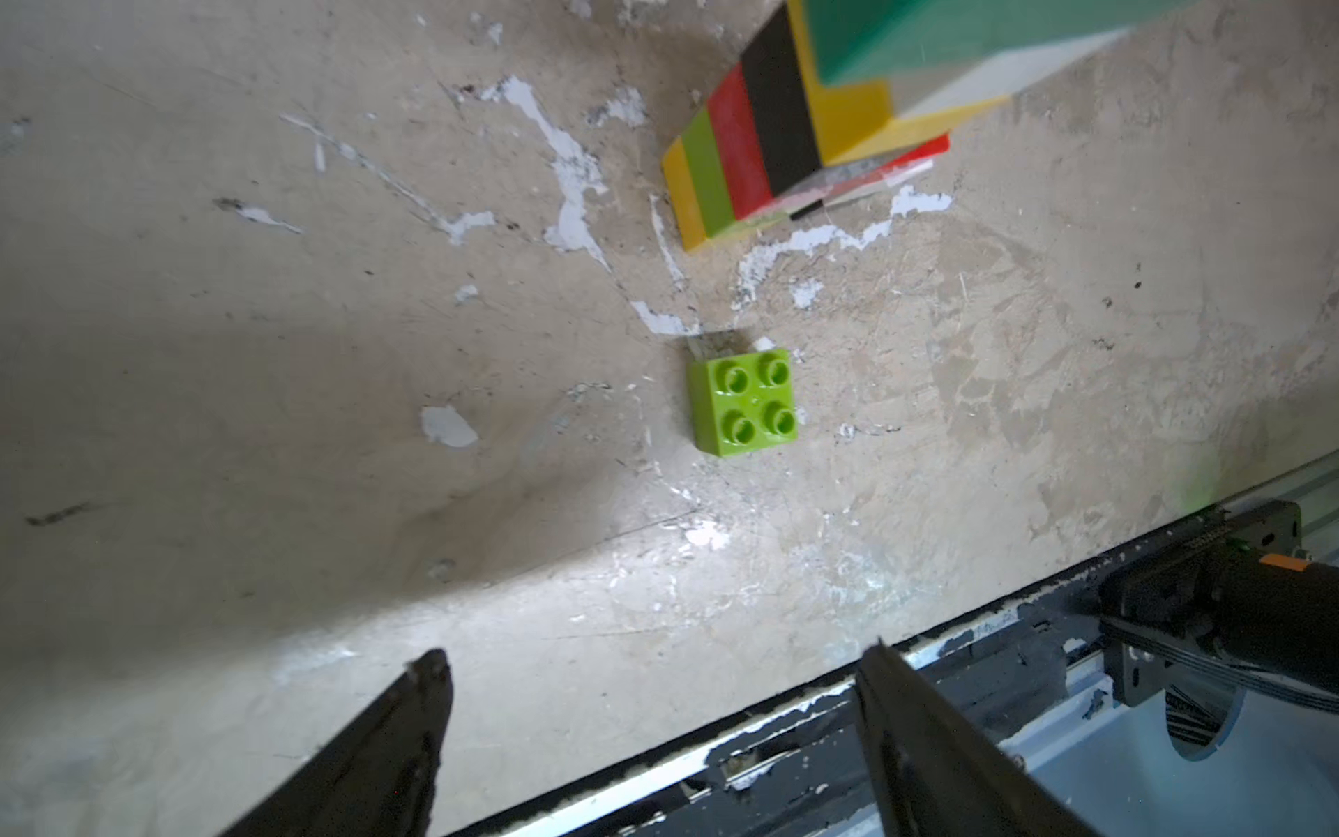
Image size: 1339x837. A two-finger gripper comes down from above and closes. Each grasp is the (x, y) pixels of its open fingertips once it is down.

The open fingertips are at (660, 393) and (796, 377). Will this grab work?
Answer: Yes

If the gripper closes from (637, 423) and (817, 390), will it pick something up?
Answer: Yes

